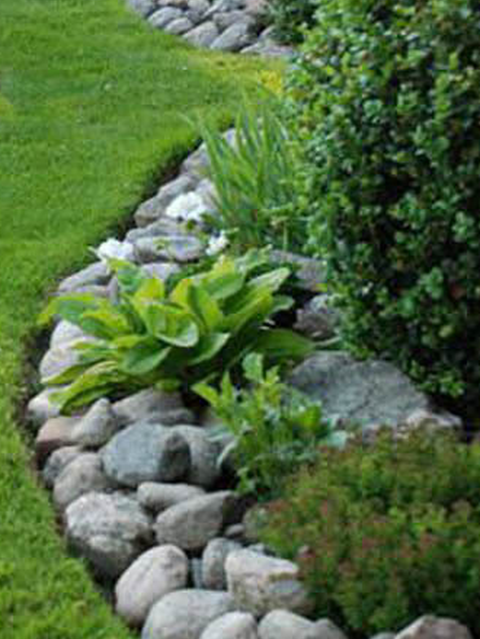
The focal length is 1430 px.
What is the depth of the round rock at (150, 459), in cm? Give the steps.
Opposite edges: (100, 455), (190, 455)
True size ≈ 19.6 cm
Size in pixels = 190 - 100 = 90 px
Distance = focal length × true size / size in pixels = 1430 × 19.6 / 90 = 311.4 cm
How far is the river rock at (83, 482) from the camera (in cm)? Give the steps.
Opposite edges: (52, 494), (102, 466)
True size ≈ 12.9 cm
Size in pixels = √((102 - 52)² + (494 - 466)²) = 57 px
Distance = focal length × true size / size in pixels = 1430 × 12.9 / 57 = 323.6 cm
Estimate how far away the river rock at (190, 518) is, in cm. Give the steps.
Opposite edges: (158, 544), (234, 493)
True size ≈ 18.6 cm
Size in pixels = √((234 - 158)² + (544 - 493)²) = 92 px
Distance = focal length × true size / size in pixels = 1430 × 18.6 / 92 = 289.1 cm
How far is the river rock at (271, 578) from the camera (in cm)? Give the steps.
Opposite edges: (226, 590), (306, 591)
True size ≈ 14.7 cm
Size in pixels = √((306 - 226)² + (591 - 590)²) = 80 px
Distance = focal length × true size / size in pixels = 1430 × 14.7 / 80 = 262.8 cm
